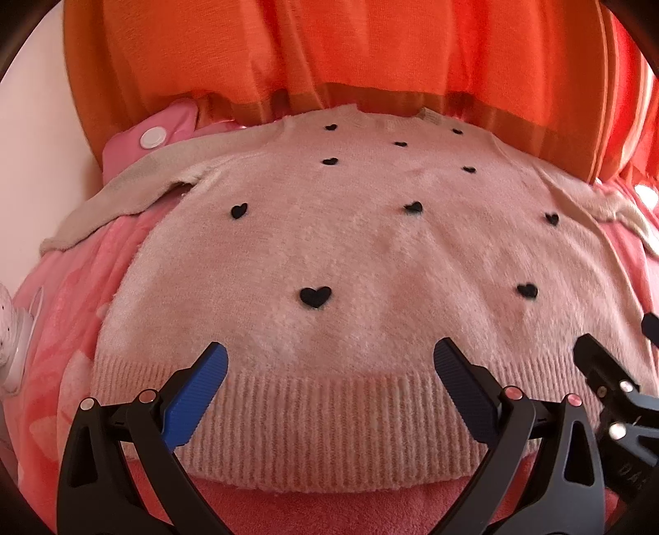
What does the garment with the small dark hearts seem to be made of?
It seems to be made of a soft, fuzzy knit fabric.

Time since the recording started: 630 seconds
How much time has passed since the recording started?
630 seconds have passed since the recording started.

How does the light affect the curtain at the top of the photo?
The curtain glows bright orange-red, as if lit from behind.

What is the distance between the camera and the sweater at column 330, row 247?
approx. 0.177 metres

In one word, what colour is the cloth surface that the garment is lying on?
Pink

